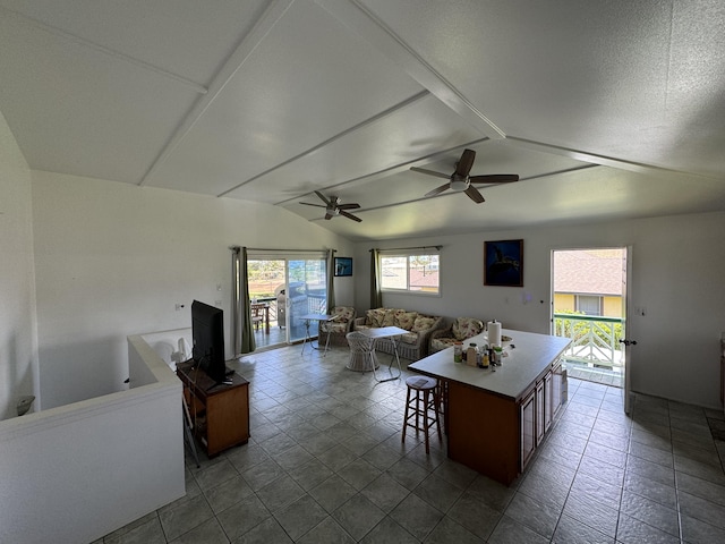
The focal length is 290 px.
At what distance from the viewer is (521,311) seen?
4.97 m

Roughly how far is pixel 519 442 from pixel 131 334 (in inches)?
197

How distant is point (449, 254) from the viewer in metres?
5.91

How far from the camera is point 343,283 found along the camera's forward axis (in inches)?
295

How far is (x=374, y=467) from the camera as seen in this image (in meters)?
2.59

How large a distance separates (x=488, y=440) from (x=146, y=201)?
5348mm

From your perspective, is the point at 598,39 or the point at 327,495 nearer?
the point at 598,39

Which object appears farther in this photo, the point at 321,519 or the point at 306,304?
the point at 306,304

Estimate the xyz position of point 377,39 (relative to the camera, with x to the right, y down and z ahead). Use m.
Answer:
(0.07, -1.10, 1.38)

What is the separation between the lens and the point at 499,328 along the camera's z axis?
10.4ft

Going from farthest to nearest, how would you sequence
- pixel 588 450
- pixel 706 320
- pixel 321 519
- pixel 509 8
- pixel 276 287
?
pixel 276 287 → pixel 706 320 → pixel 588 450 → pixel 321 519 → pixel 509 8

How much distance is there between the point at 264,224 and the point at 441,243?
359 centimetres

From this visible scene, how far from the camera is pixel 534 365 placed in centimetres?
276

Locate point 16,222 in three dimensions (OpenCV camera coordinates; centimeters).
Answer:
(-332, -47, 281)

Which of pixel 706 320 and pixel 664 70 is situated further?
pixel 706 320

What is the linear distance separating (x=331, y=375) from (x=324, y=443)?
5.75 ft

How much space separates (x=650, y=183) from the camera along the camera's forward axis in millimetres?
3023

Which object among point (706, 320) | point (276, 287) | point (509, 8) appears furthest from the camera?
point (276, 287)

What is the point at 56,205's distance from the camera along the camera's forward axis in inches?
146

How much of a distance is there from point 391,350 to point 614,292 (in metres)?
4.80

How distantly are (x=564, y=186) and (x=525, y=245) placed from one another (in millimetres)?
1694

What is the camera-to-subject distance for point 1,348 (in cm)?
231

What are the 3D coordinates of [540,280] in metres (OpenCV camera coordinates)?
(2.90, 0.14, 4.75)
